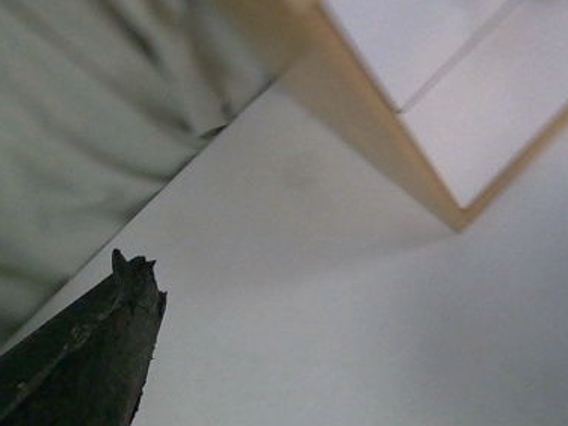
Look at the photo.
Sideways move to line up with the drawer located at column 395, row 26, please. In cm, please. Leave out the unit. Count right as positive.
+1.8
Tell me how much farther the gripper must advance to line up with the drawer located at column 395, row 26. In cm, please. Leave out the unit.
21.0
